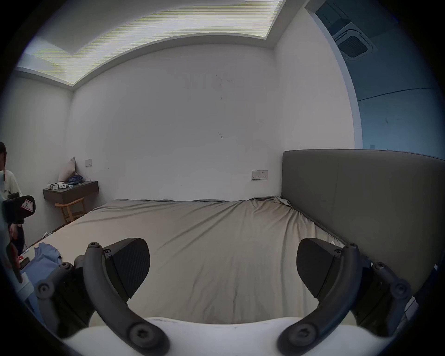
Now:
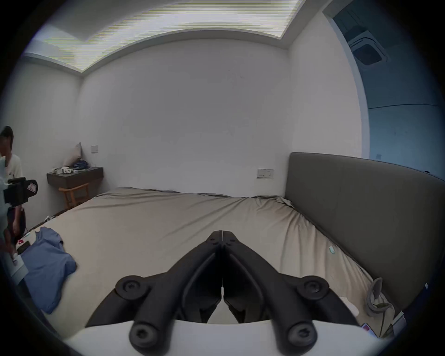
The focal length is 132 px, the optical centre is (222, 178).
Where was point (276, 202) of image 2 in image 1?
[273, 203]
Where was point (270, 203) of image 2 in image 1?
[267, 204]
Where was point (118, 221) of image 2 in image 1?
[115, 233]
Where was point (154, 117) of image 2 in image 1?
[144, 127]
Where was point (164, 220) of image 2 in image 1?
[161, 229]
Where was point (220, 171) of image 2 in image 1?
[214, 176]
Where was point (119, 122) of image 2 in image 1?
[110, 134]
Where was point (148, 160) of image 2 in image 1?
[142, 170]
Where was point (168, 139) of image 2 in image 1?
[159, 148]
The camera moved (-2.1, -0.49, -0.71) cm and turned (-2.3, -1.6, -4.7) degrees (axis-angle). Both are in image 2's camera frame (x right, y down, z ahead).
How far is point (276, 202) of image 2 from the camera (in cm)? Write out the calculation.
In image 1: (273, 203)
Lens distortion: small
Without the rotation = (273, 203) rotated by (2.3, 1.6, 4.7) degrees = (275, 202)
Parallax in x = 275 - 276 = -1 px, too small to triangulate
Estimated depth ≈ 121.6 cm
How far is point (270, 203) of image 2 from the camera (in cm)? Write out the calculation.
In image 1: (267, 204)
Lens distortion: small
Without the rotation = (267, 204) rotated by (2.3, 1.6, 4.7) degrees = (269, 203)
Parallax in x = 269 - 270 = -1 px, too small to triangulate
Estimated depth ≈ 117.9 cm
